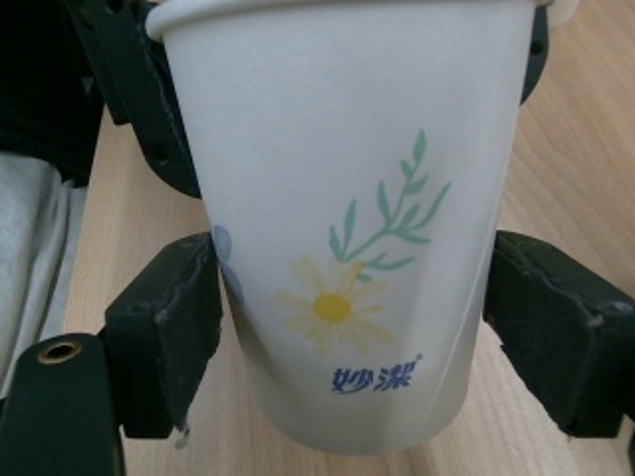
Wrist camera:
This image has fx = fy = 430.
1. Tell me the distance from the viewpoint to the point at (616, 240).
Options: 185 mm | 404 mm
185 mm
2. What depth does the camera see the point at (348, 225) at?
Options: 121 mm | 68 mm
68 mm
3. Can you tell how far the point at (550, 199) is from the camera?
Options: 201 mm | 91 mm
201 mm
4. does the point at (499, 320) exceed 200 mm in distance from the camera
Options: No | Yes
No
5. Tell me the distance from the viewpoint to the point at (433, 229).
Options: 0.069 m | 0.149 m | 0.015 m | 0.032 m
0.069 m
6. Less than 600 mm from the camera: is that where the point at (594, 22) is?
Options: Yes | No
Yes
